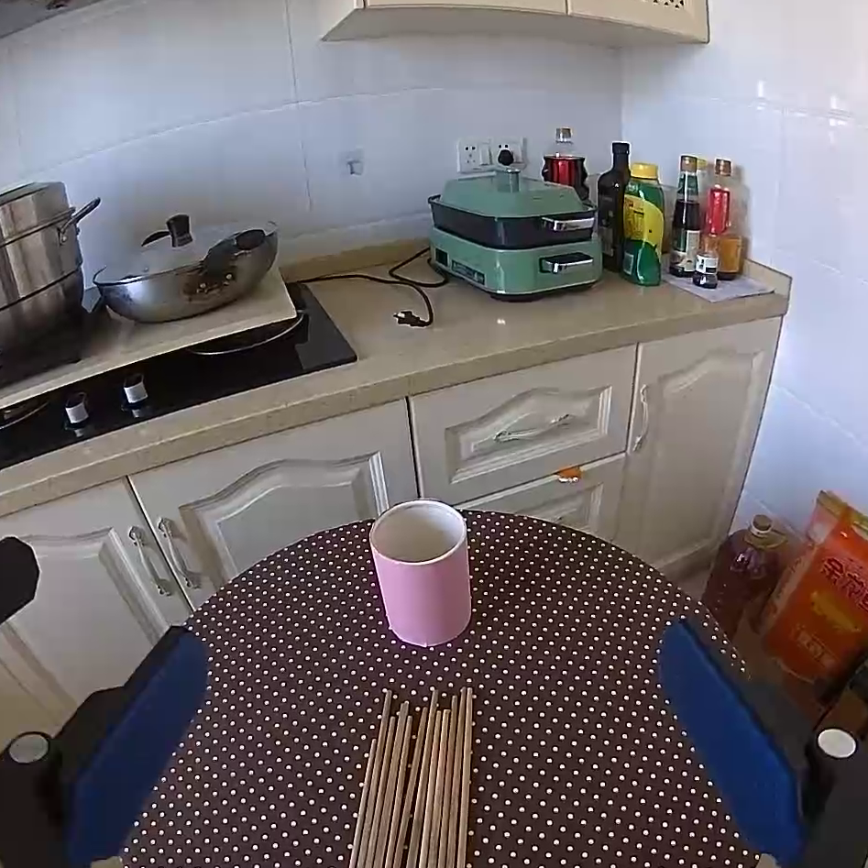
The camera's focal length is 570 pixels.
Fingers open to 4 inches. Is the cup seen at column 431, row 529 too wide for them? no
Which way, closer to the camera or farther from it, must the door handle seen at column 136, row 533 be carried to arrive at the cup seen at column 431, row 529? closer
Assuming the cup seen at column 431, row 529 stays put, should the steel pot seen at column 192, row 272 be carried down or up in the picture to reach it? down
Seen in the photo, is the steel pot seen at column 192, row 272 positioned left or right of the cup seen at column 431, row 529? left
